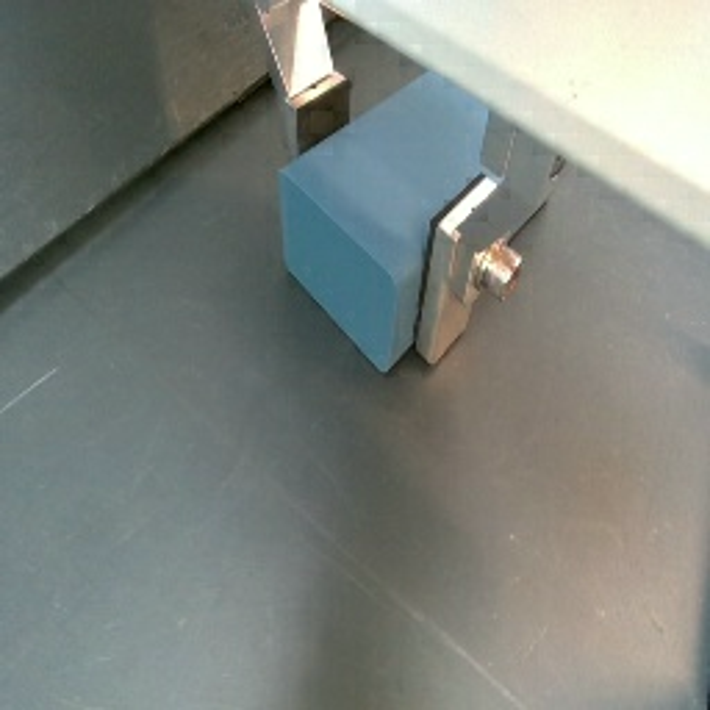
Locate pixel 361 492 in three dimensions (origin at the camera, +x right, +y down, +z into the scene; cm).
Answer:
(0.4, 2.8, 11.9)

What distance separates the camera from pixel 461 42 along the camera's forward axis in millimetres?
71

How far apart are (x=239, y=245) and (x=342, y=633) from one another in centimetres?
10.5

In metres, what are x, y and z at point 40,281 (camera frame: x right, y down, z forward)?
(-0.105, -0.020, 0.148)

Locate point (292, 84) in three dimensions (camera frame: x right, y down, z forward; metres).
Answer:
(-0.017, -0.066, 0.140)

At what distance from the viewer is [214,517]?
11.4 centimetres

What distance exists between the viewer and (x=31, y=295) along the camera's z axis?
0.476 ft

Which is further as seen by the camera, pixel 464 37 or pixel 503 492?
pixel 503 492

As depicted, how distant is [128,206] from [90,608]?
0.365 feet

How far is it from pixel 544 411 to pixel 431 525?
1.85 inches

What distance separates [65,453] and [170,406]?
0.029 metres

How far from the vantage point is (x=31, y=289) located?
0.146 m

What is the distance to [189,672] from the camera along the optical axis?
98 mm

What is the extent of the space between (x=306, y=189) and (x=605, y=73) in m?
0.090

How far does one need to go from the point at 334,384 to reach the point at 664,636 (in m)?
0.098

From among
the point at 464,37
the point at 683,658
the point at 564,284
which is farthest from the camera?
the point at 564,284

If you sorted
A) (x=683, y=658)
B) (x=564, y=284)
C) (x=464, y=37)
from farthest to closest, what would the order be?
(x=564, y=284) → (x=683, y=658) → (x=464, y=37)

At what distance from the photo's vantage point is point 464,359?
0.461 ft

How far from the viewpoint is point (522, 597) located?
10.8cm

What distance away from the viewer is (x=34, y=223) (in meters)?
0.142

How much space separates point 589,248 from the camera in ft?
0.547

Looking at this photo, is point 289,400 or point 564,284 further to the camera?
point 564,284

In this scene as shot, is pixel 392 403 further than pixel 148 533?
Yes
